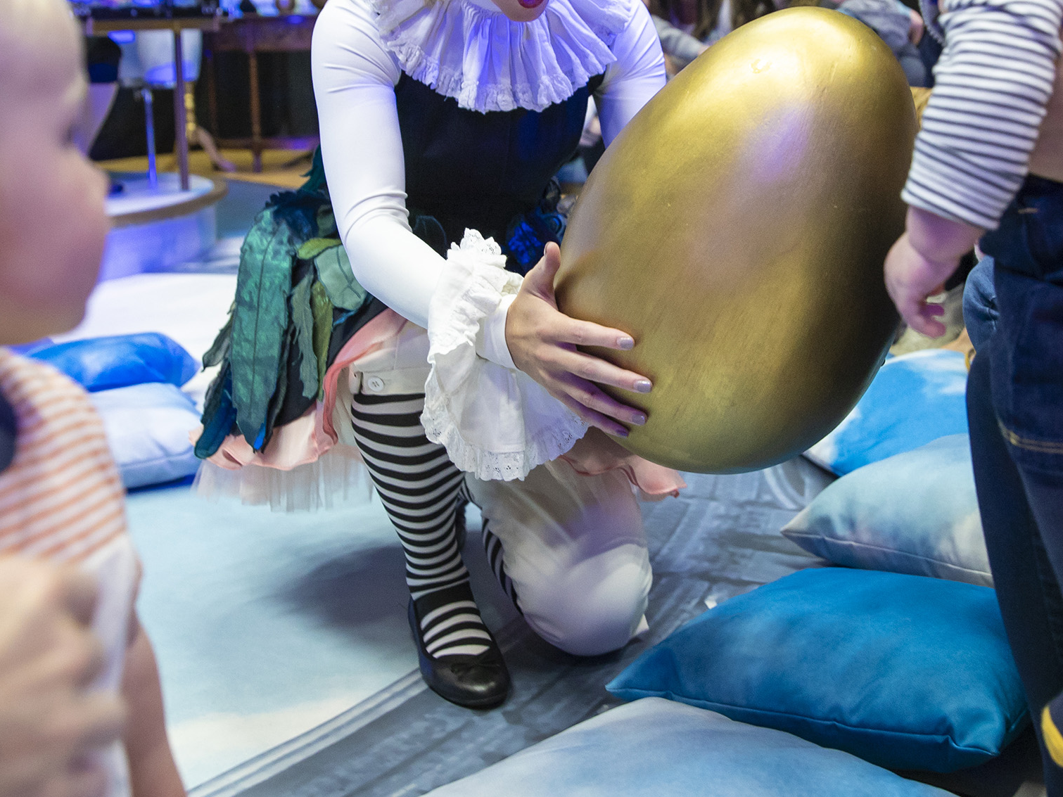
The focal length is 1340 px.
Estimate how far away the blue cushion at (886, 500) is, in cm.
175.0
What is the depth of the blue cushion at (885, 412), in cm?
225.4
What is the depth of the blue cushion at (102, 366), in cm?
253.9
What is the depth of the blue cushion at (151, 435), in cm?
225.8
